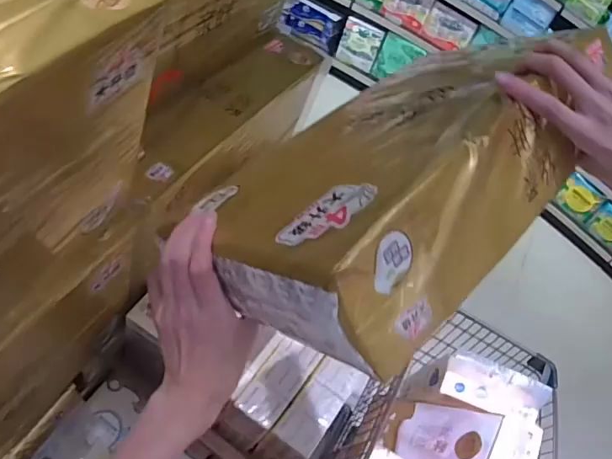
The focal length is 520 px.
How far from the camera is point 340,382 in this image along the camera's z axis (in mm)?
752

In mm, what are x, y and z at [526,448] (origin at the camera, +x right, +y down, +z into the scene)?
(460, 414, 911)

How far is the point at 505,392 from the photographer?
99.7cm

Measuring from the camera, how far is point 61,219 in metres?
0.379

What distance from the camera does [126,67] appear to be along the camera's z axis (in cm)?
32.8

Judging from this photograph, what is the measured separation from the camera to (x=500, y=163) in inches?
12.94

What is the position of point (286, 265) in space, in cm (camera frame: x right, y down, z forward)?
(-1.1, 2.0, 28.9)

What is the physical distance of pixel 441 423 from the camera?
961 mm

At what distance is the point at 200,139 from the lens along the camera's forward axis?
617 millimetres

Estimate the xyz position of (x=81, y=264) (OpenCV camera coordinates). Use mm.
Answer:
(-215, 28, 464)

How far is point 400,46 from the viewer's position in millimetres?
2536

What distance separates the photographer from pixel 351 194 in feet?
1.033
